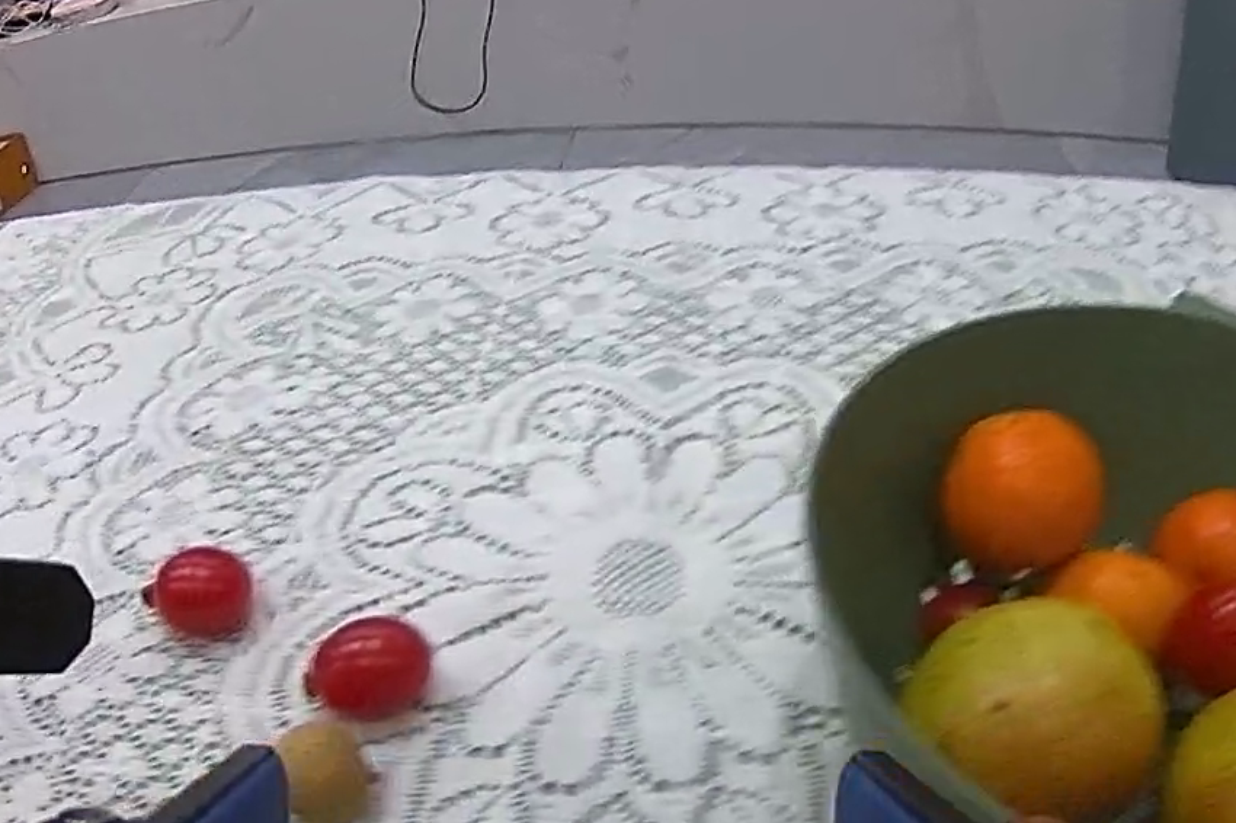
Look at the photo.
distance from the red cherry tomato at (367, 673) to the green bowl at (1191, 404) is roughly 25.5 centimeters
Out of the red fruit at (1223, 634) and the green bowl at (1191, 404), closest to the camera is the red fruit.
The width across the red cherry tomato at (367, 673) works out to 3.5 centimeters.
